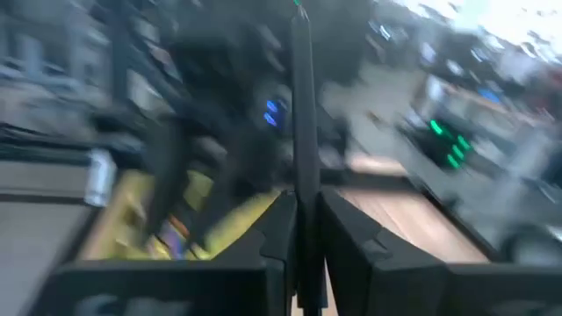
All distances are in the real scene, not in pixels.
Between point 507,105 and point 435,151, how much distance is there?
858mm

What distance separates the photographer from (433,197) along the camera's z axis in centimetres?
72.5

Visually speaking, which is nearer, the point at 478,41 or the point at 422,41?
the point at 478,41

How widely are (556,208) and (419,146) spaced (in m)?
1.424

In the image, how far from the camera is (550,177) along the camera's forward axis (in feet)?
9.210

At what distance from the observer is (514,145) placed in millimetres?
3013

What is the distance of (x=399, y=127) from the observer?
12.859 ft

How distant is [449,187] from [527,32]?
1.925 metres

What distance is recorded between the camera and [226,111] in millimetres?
186

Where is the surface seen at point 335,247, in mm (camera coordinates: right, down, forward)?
(16, 26, 82)

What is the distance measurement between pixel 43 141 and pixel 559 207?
389.1cm

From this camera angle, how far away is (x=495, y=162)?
309.2cm

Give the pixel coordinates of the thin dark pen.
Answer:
(301, 219)

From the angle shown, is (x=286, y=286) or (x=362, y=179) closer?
(x=286, y=286)

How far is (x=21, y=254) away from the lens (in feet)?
1.157

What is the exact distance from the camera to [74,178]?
492 millimetres

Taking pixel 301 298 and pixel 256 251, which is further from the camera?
pixel 301 298

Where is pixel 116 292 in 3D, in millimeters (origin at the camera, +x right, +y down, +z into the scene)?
(-20, 17, 35)
